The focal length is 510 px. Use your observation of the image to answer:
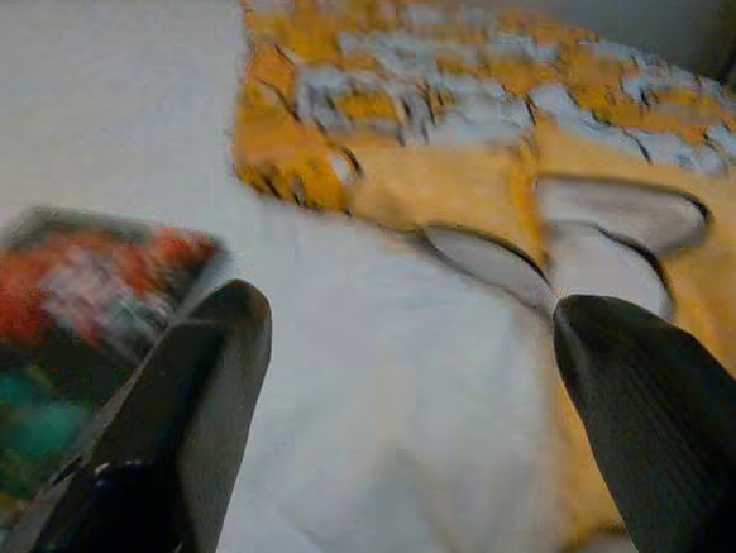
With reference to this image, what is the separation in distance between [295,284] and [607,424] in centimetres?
28.4

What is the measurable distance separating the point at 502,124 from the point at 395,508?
0.490 meters

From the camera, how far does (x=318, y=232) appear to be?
0.403m

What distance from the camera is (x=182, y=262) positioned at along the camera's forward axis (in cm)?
35.6

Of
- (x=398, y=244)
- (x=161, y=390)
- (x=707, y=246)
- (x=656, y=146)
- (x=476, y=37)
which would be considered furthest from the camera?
(x=476, y=37)

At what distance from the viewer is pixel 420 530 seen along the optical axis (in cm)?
26.3

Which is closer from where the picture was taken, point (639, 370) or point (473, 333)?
point (639, 370)

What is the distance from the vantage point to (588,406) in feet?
0.299

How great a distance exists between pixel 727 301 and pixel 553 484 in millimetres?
154

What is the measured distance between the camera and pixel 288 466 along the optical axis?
10.36 inches

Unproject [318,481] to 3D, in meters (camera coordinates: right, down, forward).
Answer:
(-0.025, 0.103, 0.261)

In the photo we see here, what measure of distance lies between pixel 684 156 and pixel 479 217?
368 mm

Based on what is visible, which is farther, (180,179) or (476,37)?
(476,37)

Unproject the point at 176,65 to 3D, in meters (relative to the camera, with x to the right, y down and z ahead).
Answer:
(-0.263, -0.290, 0.699)

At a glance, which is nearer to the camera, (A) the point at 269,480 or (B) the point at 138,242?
(A) the point at 269,480

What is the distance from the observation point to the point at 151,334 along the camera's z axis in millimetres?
304

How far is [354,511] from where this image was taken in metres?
0.258

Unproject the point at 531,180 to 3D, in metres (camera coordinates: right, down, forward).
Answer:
(0.129, -0.075, 0.399)

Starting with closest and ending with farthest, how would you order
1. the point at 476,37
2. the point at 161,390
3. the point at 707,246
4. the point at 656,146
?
the point at 161,390
the point at 707,246
the point at 656,146
the point at 476,37

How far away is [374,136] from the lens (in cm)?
55.0

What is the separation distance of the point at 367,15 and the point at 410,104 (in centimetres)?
46.5

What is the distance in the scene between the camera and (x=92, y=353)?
0.290 m

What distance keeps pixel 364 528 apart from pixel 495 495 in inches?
2.81
